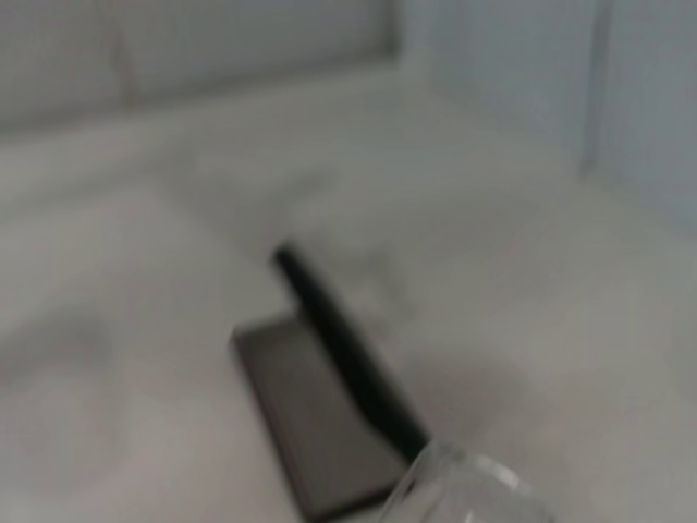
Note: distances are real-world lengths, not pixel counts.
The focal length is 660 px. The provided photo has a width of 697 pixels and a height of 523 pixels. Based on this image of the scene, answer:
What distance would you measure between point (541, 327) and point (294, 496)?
20.2cm

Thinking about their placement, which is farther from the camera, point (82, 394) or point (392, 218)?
point (392, 218)

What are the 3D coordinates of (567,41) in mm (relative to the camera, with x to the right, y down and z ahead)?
(192, -200, 601)

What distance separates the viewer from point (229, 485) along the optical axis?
0.35m

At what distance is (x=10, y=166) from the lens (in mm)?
714

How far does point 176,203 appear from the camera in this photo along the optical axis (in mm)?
632

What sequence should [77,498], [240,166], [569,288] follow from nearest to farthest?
[77,498], [569,288], [240,166]

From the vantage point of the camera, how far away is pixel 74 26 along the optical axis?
2.619 feet

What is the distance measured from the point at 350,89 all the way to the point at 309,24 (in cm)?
13.0

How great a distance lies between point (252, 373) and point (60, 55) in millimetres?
578

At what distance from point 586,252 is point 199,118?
1.626ft

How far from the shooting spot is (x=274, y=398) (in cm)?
40.4

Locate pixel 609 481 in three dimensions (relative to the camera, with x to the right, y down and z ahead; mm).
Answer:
(132, 114, 348)

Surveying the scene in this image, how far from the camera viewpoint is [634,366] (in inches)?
16.39

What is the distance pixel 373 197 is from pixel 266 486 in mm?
327

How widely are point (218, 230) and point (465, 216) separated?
0.22 m

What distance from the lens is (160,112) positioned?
0.82 m

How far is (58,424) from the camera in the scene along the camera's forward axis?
0.40 metres

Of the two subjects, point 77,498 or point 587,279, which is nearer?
point 77,498

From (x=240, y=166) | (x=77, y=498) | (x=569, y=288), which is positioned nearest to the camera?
(x=77, y=498)

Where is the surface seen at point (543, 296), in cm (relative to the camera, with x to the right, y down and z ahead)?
(13.5, 2.4, 47.4)

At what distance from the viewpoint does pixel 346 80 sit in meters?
0.89

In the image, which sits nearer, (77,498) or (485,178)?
(77,498)
